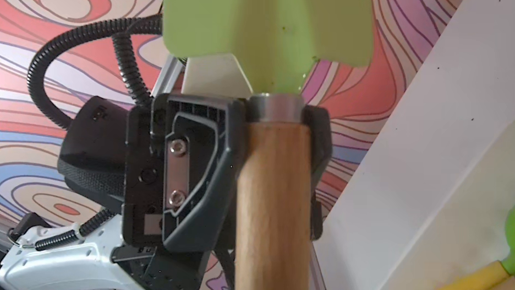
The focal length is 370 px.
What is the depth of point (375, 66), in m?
0.684
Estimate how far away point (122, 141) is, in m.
0.243
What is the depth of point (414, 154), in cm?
53.1
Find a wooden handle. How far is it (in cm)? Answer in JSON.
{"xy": [269, 157], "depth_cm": 11.3}
